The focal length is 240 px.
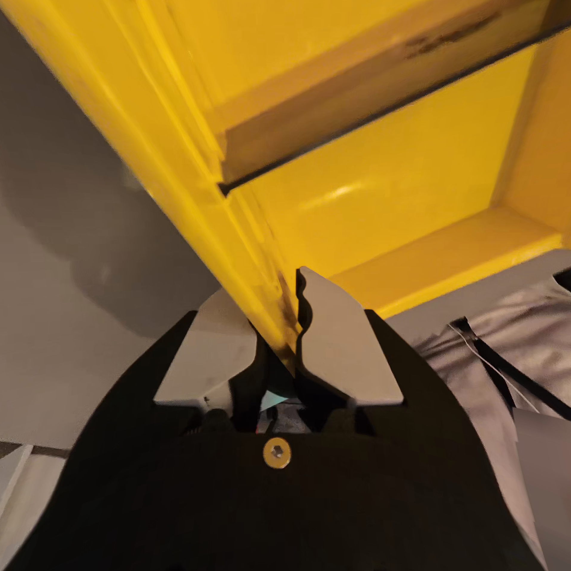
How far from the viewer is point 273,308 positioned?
0.303ft

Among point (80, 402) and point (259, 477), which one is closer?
point (259, 477)

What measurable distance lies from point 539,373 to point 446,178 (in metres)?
0.328

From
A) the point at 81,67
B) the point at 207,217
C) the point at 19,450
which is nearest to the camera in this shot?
the point at 81,67

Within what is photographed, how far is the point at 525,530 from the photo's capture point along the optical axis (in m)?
0.256

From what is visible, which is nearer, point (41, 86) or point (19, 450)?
point (41, 86)

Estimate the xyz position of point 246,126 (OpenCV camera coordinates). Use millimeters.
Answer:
(-19, -76, 115)

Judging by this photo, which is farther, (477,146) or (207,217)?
(477,146)

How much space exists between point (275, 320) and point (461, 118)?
0.174 m

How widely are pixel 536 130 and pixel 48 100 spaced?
27.3cm

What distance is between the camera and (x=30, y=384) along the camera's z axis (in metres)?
0.210

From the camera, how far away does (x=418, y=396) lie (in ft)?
0.212

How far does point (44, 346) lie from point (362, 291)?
25.4cm

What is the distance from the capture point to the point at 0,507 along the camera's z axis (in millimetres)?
1351

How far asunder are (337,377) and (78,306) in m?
0.192

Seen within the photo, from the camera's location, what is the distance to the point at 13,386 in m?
0.207

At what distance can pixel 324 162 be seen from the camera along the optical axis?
14.8cm

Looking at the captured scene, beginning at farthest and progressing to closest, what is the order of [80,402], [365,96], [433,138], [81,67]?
[80,402], [433,138], [365,96], [81,67]

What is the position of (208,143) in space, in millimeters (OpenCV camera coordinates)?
(-28, -51, 87)

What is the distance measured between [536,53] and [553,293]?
37.0cm

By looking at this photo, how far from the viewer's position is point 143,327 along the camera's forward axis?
19.9cm

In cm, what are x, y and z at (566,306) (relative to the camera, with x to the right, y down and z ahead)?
(40.0, 3.0, 34.6)

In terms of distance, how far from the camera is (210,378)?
0.069m
